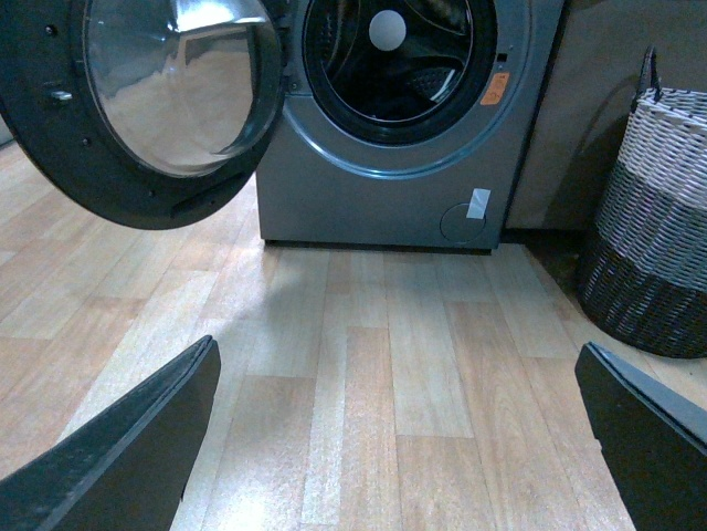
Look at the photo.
Q: From this vantage point, how far off is point [639, 433]? [m] No need to be exact.
A: Close to 0.08 metres.
Q: Give me the direct distance from point [550, 31] to point [465, 305]. [m] No need to be exact.
A: I get 0.57 metres.
Q: What depth would a depth sensor at the camera report for point [637, 154]? [m] No need to be exact.
A: The depth is 0.81 metres.
Q: Report the depth value at point [477, 82]. [m] No need to be exact.
A: Somewhere near 0.90 metres.
